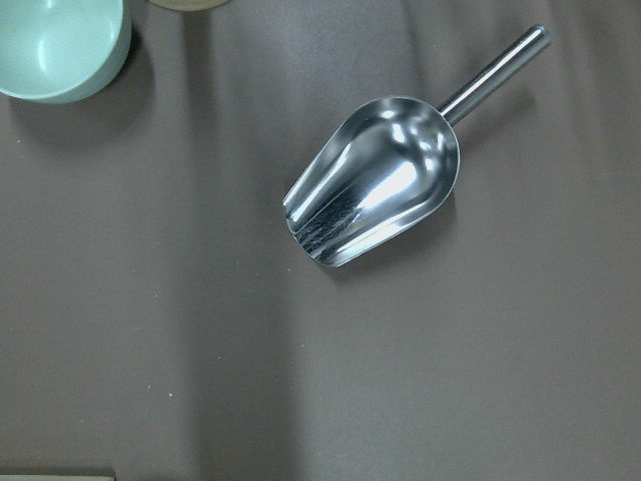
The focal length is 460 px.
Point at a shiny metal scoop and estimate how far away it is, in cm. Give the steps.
Location: (386, 170)
Edge pixels: (383, 98), (457, 171)
Apparent span = √((457 - 383)² + (171 - 98)²) = 104 px
Actual span ≈ 7.8 cm
Depth = focal length · actual span / apparent span = 460 · 7.8 / 104 = 34.5 cm
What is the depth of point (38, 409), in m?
0.391
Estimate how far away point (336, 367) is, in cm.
37.6
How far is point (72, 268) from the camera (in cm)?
39.8
